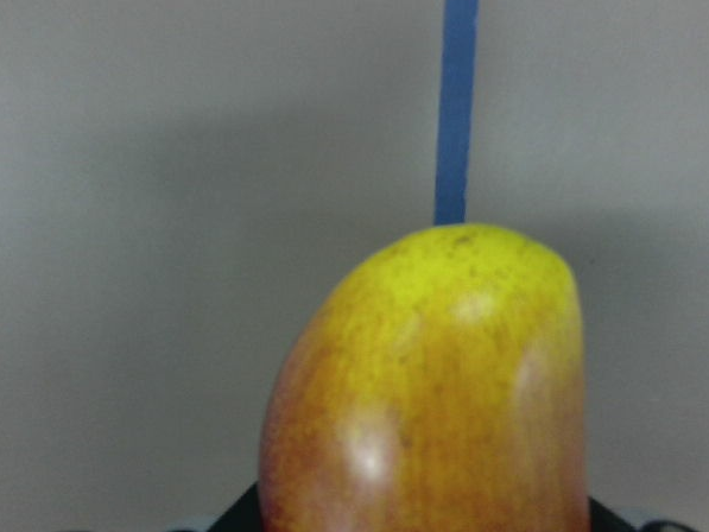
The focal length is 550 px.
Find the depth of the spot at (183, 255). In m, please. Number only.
0.183
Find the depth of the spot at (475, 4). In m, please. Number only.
0.171
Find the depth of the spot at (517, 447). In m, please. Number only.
0.091
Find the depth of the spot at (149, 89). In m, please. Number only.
0.174
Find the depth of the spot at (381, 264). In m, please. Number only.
0.111
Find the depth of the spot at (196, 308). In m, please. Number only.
0.186
